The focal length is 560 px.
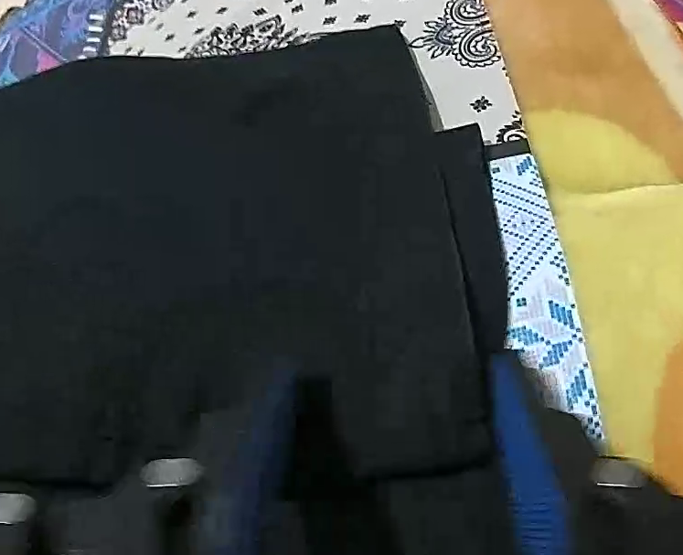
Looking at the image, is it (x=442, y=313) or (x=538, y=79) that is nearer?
(x=442, y=313)

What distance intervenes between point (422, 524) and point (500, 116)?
0.13 metres

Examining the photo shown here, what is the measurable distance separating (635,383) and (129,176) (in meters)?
0.14

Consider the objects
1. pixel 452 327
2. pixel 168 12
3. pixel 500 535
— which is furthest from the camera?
pixel 168 12

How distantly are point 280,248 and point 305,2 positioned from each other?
0.17 metres

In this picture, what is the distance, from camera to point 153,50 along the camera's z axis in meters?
0.28

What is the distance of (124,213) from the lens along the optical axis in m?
0.15

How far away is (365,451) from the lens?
113mm

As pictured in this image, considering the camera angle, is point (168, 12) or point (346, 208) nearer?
point (346, 208)

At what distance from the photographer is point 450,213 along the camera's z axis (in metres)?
0.15

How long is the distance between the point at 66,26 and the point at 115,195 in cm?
28.2

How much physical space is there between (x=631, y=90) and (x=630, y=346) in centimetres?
9.3

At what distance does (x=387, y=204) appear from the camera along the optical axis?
147 mm

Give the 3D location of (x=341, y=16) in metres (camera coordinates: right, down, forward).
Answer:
(-0.001, -0.116, 0.235)

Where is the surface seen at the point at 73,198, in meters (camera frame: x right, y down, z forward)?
(-0.079, -0.022, 0.153)

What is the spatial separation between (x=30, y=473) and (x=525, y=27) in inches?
8.47

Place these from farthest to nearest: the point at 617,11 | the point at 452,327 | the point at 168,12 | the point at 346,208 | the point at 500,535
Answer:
the point at 168,12
the point at 617,11
the point at 346,208
the point at 452,327
the point at 500,535

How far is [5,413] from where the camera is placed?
0.12 meters

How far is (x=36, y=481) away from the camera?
0.379 feet

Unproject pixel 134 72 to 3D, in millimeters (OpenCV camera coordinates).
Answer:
(-73, -70, 180)

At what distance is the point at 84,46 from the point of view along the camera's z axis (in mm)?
329

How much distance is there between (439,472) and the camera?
0.11 meters

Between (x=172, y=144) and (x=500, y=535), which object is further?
(x=172, y=144)
